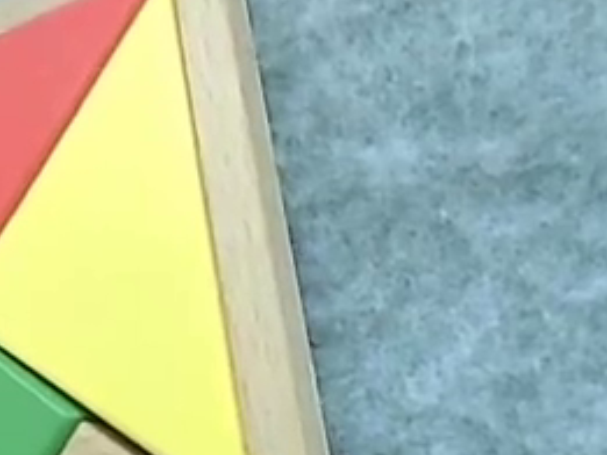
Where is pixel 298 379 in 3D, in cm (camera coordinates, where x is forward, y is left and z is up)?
(15.4, 0.1, -2.2)

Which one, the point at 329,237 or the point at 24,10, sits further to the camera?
the point at 24,10

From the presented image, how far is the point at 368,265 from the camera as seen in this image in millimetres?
163

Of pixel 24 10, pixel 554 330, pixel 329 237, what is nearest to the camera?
pixel 554 330

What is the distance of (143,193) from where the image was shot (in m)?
0.175

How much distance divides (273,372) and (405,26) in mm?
62

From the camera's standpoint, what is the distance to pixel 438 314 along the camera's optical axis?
15.6cm

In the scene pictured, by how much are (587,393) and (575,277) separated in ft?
0.057

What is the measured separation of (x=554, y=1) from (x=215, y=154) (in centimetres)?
5.9

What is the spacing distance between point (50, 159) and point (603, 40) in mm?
93

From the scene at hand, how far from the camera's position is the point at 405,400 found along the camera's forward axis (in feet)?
0.504

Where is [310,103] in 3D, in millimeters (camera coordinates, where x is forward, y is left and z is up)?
(178, -1, 21)

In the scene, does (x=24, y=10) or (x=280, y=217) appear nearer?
(x=280, y=217)

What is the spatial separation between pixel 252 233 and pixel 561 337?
5.0 centimetres

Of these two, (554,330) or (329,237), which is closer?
(554,330)

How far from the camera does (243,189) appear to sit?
167 millimetres

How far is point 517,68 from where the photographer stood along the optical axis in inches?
6.44

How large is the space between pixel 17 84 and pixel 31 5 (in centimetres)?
1.6

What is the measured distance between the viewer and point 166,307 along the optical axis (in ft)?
0.543

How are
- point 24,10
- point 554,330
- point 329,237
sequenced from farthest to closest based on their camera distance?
point 24,10 > point 329,237 > point 554,330

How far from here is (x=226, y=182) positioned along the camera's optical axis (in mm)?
168

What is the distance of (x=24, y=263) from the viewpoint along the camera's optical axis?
18.0 cm

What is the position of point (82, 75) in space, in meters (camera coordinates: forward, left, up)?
(0.188, 0.037, 0.025)
